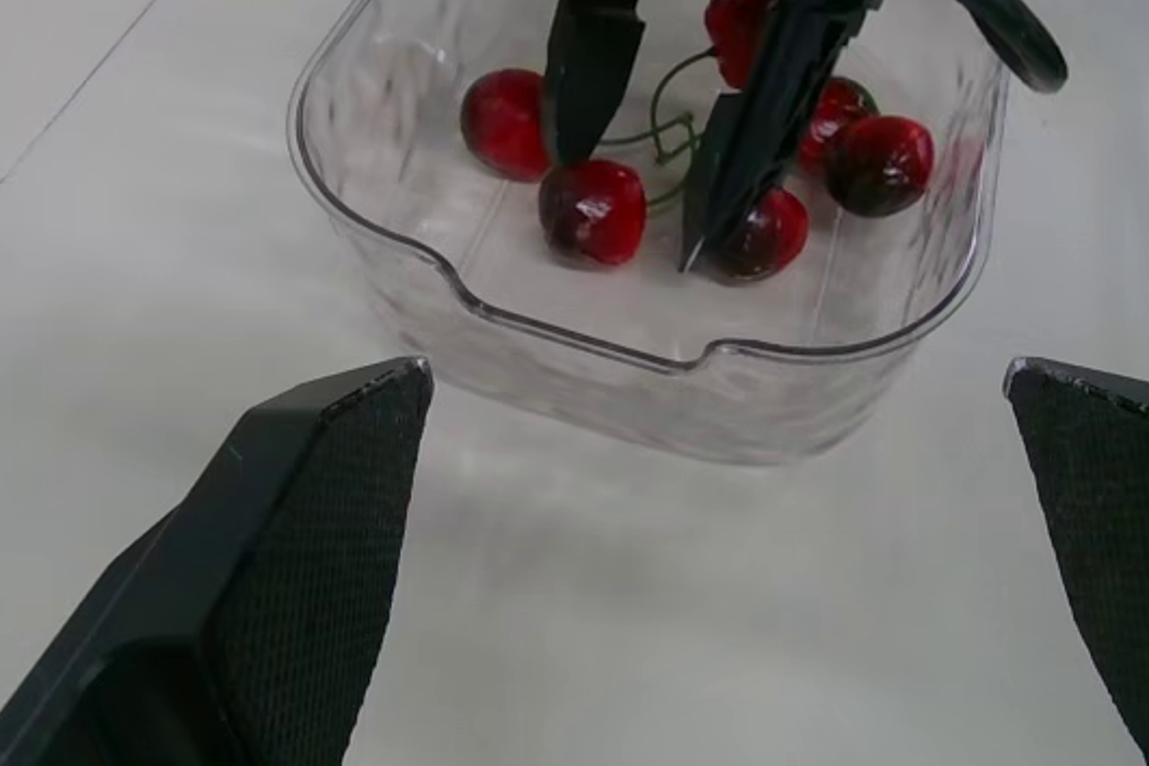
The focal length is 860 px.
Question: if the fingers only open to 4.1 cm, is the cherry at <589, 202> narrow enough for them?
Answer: Yes.

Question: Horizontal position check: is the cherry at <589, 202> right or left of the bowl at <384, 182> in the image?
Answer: Right.

